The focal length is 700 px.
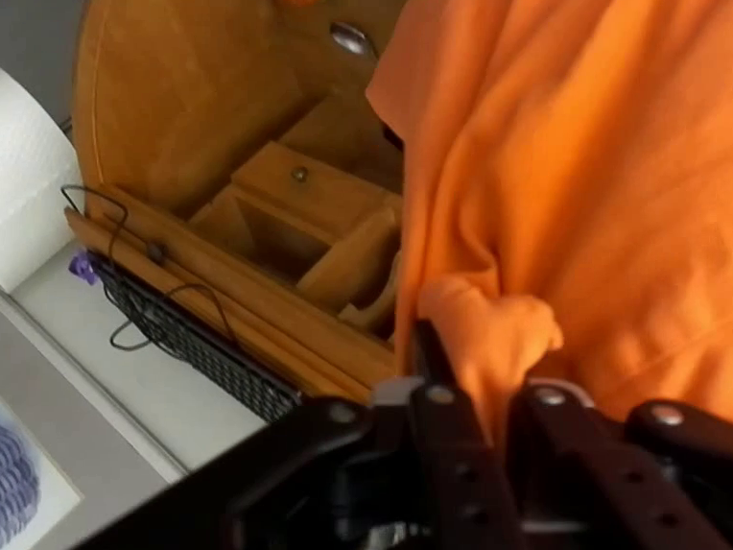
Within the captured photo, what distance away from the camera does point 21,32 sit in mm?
1948

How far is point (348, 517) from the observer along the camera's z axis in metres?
0.122

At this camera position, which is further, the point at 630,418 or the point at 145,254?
the point at 145,254

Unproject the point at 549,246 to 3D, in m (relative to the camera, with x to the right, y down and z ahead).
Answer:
(0.040, -0.006, 0.159)

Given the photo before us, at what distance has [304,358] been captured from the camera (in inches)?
27.11

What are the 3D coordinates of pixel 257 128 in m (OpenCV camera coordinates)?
(-0.166, -0.222, 1.062)

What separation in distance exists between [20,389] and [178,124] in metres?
0.496

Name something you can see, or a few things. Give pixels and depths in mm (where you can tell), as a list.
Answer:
- bunched cloth (485, 329): 143 mm
- pillow (711, 186)

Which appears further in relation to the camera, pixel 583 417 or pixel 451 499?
pixel 583 417

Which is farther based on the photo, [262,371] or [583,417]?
[262,371]

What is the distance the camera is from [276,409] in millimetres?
708

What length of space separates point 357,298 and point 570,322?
2.191 ft

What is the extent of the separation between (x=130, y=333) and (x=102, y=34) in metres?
0.474

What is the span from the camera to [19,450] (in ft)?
3.281

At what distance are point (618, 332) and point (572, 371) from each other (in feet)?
0.041

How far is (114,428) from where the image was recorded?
3.259ft

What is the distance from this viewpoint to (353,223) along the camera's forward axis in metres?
0.848

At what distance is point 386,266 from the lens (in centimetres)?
84.1
